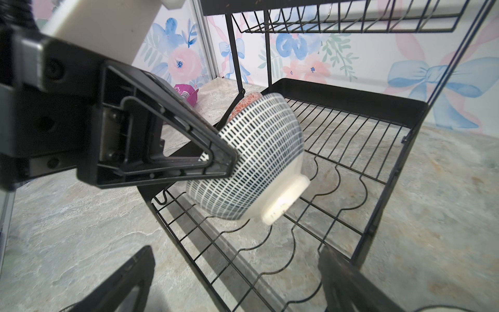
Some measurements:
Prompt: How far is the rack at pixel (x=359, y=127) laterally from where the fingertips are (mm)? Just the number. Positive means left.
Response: -259

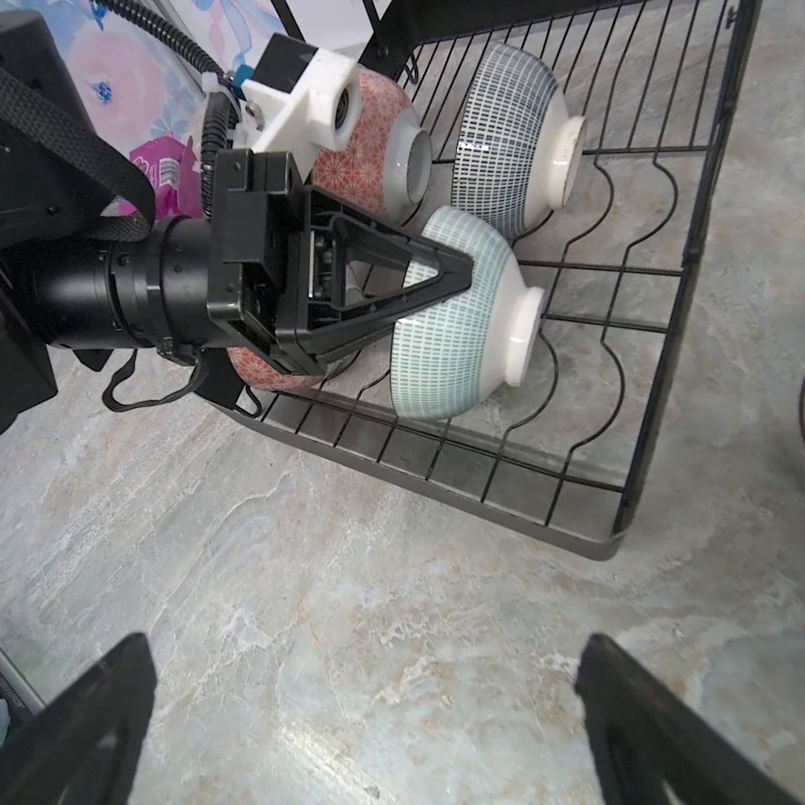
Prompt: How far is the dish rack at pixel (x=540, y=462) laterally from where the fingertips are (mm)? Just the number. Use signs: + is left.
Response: -103

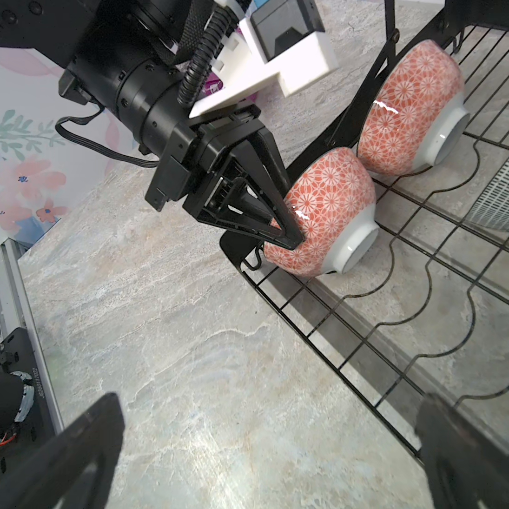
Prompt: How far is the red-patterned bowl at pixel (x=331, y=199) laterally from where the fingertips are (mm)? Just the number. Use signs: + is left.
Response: -42

